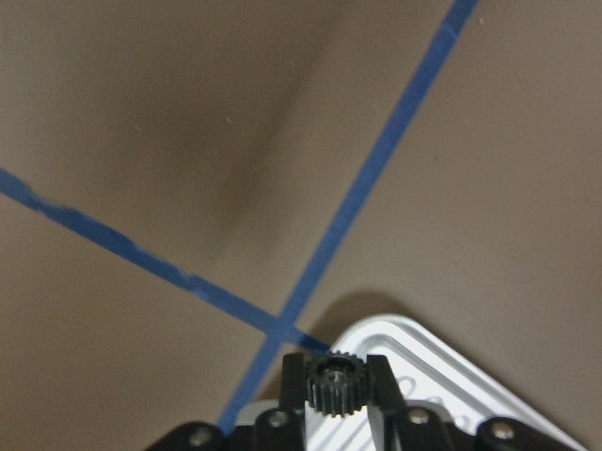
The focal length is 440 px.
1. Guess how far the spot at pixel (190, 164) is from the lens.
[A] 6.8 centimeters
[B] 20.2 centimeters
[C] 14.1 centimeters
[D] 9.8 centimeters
B
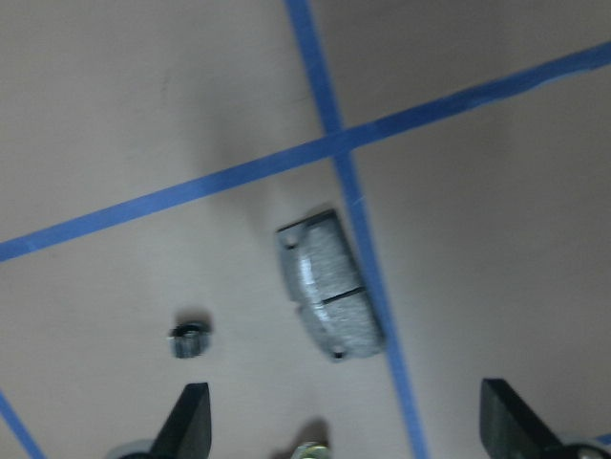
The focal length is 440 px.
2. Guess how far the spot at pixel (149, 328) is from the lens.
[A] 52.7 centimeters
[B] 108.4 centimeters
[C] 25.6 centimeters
C
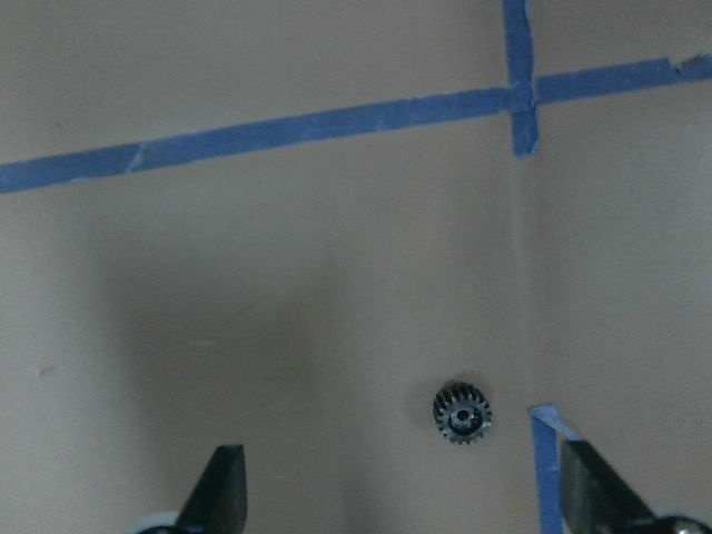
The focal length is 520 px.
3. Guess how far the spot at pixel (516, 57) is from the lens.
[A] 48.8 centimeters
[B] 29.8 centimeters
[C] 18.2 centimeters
C
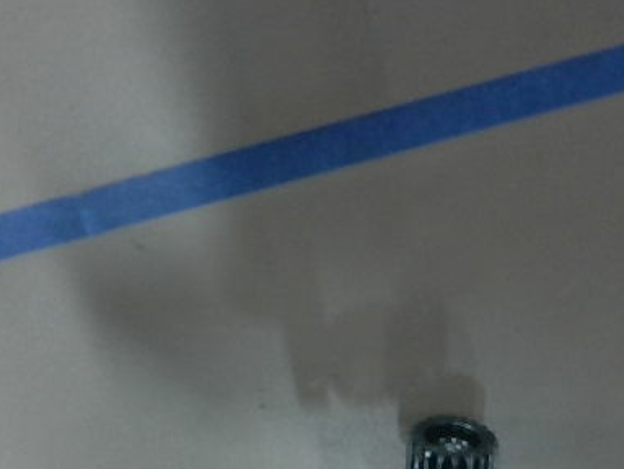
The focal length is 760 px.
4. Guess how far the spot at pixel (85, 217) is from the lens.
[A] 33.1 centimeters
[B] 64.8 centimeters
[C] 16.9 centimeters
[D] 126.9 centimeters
C
